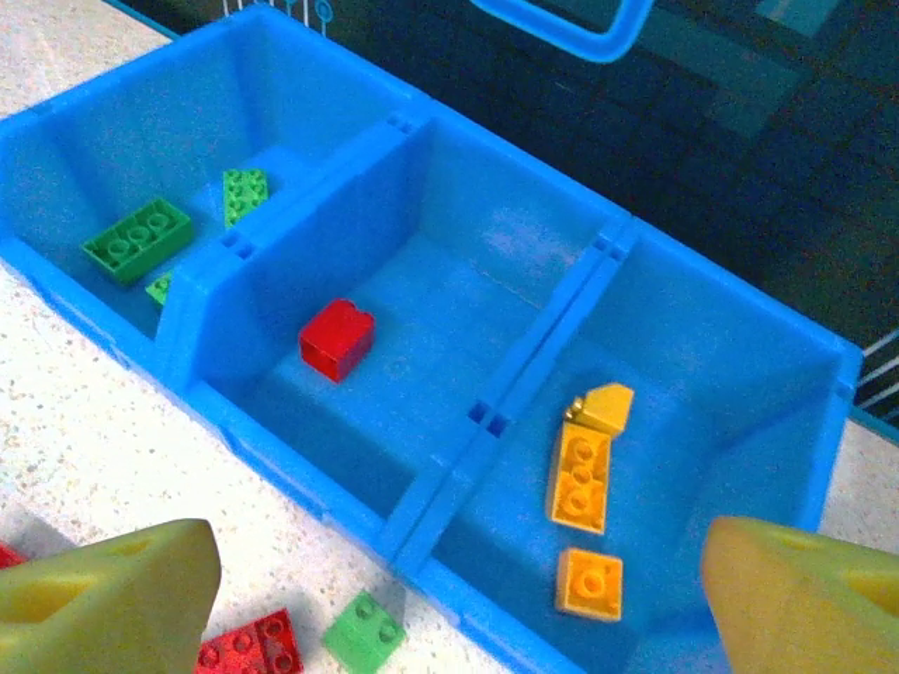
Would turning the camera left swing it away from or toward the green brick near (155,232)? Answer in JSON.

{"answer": "toward"}

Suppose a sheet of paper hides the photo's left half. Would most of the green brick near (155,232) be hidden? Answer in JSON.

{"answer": "yes"}

